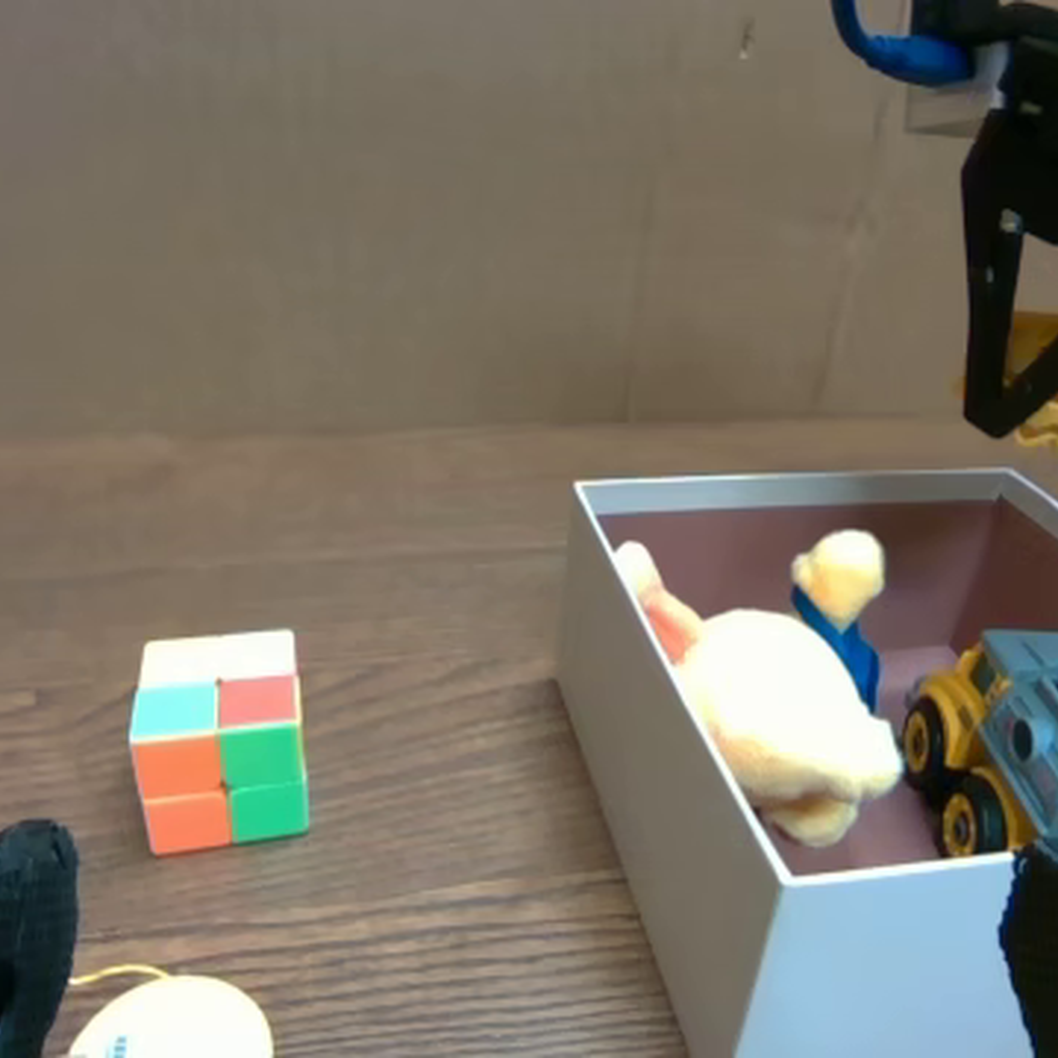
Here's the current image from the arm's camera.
Tell me if the cube at [213, 739] would slide into a 9cm opening without touching the sides. -> Yes
What distance is the cube at [213, 739] from the camera at in cm? Just the number. -> 28.4
